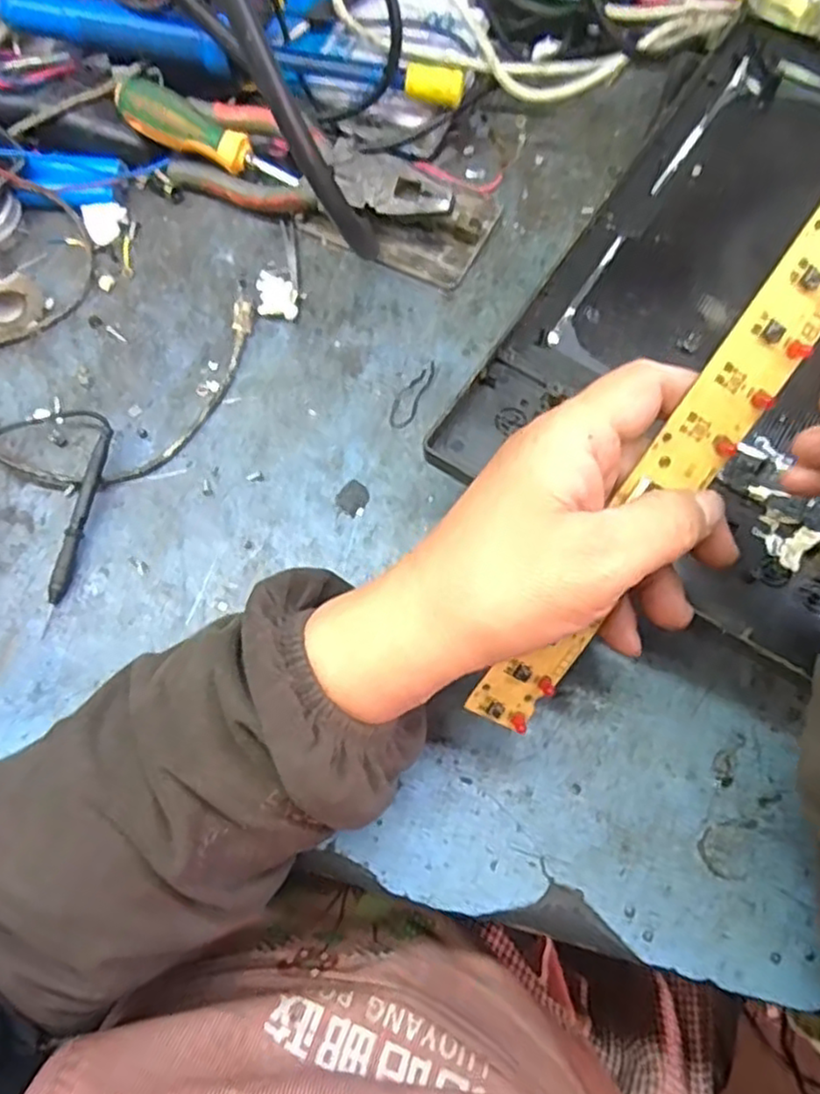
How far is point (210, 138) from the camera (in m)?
0.441
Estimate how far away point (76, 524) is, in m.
0.384
